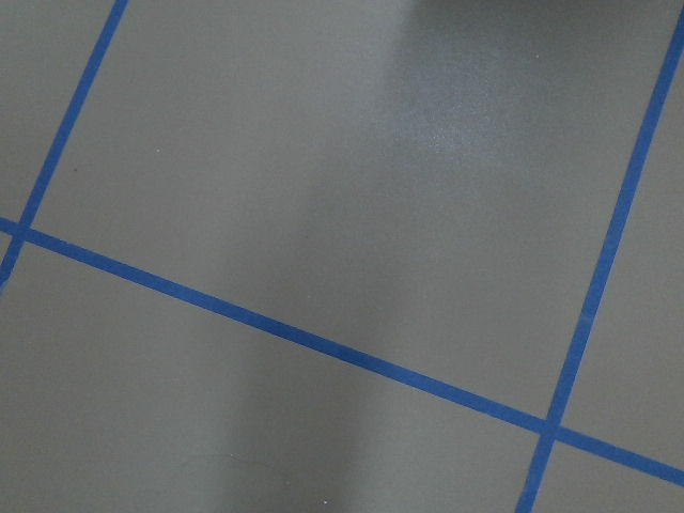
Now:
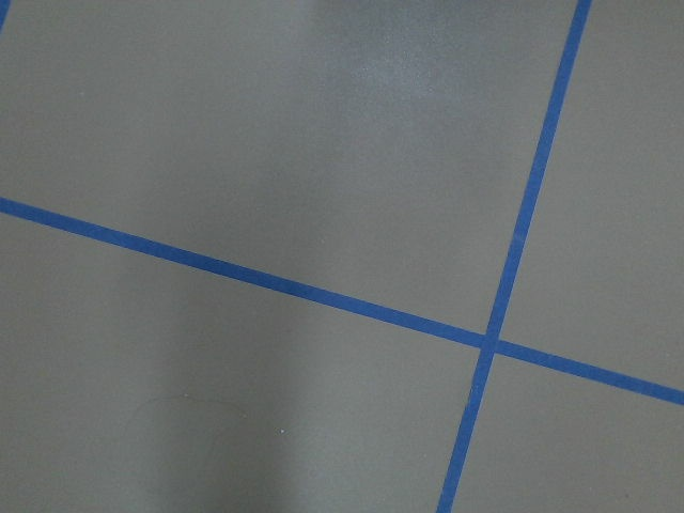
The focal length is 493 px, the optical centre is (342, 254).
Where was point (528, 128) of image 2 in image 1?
[600, 204]
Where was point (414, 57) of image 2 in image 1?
[483, 127]
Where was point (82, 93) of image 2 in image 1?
[157, 151]
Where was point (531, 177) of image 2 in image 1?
[602, 256]
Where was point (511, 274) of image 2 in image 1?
[576, 356]
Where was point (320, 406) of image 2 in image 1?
[366, 480]
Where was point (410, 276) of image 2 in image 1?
[469, 351]
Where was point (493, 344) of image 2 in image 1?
[553, 430]
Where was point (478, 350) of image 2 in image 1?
[537, 435]
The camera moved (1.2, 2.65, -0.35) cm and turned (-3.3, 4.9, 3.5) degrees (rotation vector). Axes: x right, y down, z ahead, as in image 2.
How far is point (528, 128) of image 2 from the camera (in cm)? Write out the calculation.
Match in image 1: (600, 204)
Lens distortion: small
Without the rotation = (600, 204) rotated by (3.3, -4.9, -3.5) degrees = (546, 164)
Shift in y = 164 - 128 = 36 px
Pixels from centre = 164 - 254 = -90 px
Depth = (focal length * move down - pixels from centre * move ahead) / shift = (493 * 2.65 - (-90) * (-0.35)) / 36 = (1306.45 - 31.5) / 36 = 1274.95 / 36 = 35.4 cm
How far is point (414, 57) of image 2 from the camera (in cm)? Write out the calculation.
Match in image 1: (483, 127)
Lens distortion: small
Without the rotation = (483, 127) rotated by (3.3, -4.9, -3.5) degrees = (432, 92)
Shift in y = 92 - 57 = 35 px
Pixels from centre = 92 - 254 = -162 px
Depth = (focal length * move down - pixels from centre * move ahead) / shift = (493 * 2.65 - (-162) * (-0.35)) / 35 = (1306.45 - 56.7) / 35 = 1249.75 / 35 = 35.7 cm
